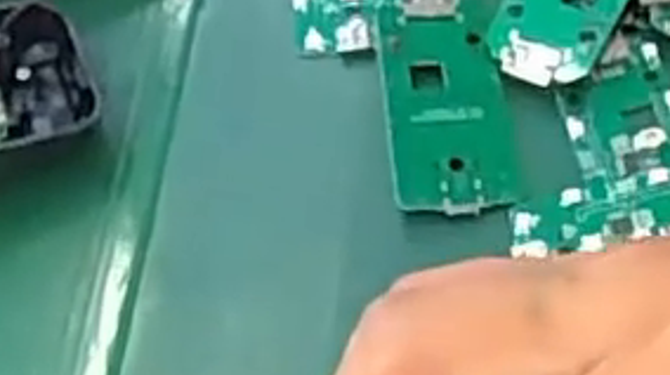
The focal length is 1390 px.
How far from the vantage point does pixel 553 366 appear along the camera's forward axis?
0.234 m

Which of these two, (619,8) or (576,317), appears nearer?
(576,317)

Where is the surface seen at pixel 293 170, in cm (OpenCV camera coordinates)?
(-1.0, -0.4, 35.6)

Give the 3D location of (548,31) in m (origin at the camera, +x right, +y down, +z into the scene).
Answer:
(0.055, -0.040, 0.354)

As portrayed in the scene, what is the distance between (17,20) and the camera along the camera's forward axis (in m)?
0.366

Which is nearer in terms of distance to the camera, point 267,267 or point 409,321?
point 409,321

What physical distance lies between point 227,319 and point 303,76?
0.069m

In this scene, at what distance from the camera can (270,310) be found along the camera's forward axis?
0.338 meters

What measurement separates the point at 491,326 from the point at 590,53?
0.137m

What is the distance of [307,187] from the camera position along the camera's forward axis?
35.4 cm

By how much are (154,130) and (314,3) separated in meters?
0.054

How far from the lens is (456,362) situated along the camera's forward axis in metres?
0.233

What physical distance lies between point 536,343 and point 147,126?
6.46 inches

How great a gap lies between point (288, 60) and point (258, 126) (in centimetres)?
2.0

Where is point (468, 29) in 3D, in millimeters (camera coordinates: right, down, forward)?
(34, -41, 358)

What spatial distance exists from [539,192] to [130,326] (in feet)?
0.341

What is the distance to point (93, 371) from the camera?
346 millimetres

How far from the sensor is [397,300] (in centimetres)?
24.1

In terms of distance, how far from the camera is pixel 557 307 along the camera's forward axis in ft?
0.766

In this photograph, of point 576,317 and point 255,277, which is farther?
point 255,277

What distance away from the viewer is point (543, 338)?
0.233 metres
